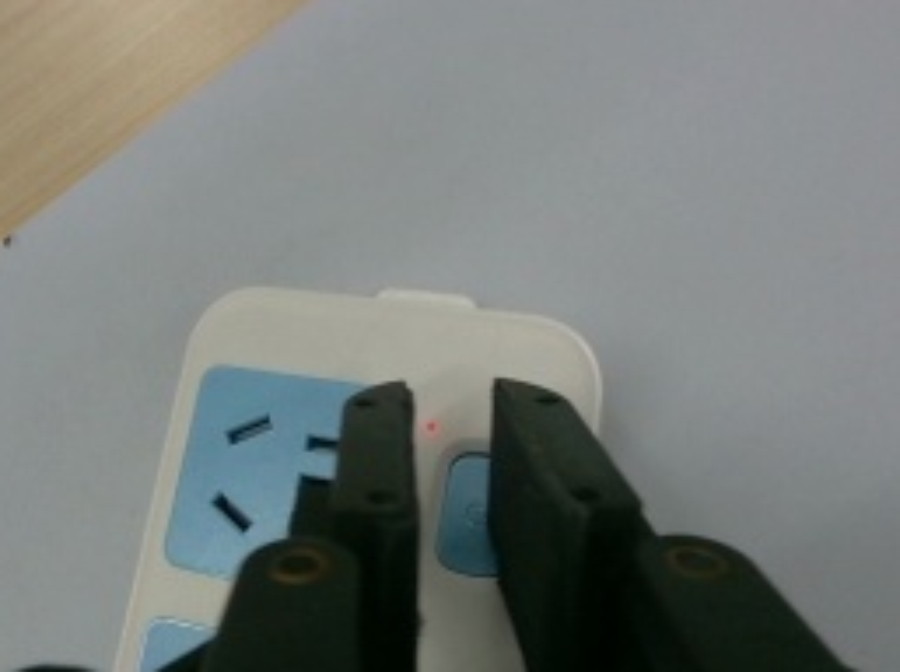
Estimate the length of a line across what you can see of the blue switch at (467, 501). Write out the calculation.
Actual size ≈ 1.8 cm
Edge pixels: (467, 456), (467, 572)
Apparent size = 572 - 456 = 116 px
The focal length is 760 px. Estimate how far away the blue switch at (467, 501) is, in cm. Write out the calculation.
Depth = focal length * actual size / apparent size = 760 * 1.8 / 116 = 11.8 cm
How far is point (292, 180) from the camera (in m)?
0.171
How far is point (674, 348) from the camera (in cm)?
14.3
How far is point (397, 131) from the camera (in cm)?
16.7
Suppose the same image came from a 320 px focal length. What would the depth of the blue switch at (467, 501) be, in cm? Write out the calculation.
Depth = focal length * actual size / apparent size = 320 * 1.8 / 116 = 5.0 cm
